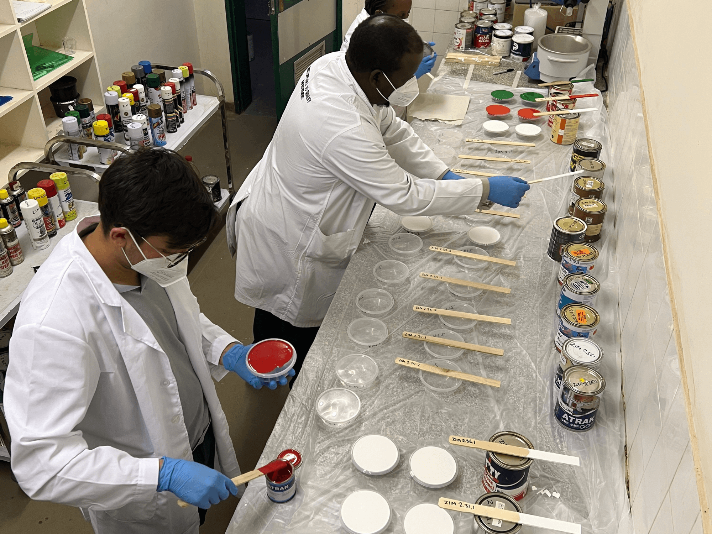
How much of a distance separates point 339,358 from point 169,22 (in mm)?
4037

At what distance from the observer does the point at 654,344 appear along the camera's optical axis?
1.50 metres

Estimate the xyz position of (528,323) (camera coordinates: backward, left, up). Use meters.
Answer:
(-2.02, -0.59, -0.19)

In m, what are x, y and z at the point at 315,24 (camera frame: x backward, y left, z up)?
(-5.20, 0.36, 2.14)

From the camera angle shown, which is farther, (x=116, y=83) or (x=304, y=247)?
(x=116, y=83)

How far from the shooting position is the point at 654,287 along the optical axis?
5.16 feet

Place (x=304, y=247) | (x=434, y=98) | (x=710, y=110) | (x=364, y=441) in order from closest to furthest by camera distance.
(x=710, y=110)
(x=364, y=441)
(x=304, y=247)
(x=434, y=98)

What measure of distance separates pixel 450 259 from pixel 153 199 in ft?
4.24

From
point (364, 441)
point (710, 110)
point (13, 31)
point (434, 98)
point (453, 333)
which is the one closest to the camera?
point (710, 110)

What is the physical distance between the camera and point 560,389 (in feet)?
5.47

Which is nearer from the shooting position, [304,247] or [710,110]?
[710,110]

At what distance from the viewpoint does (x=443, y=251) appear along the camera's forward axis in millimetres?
2283

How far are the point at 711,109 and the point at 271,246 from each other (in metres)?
1.63

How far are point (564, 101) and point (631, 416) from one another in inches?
82.1

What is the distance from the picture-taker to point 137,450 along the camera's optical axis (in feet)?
5.40

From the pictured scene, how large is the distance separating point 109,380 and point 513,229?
1.66m

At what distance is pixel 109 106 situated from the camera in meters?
3.37

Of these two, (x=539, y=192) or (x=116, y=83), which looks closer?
(x=539, y=192)

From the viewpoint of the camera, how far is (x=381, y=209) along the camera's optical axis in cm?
259

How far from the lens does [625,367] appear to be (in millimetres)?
1799

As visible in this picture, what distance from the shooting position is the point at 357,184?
212 cm

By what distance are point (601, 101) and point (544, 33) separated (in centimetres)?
93

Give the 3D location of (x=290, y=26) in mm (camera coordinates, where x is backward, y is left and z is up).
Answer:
(-4902, 544, 1999)
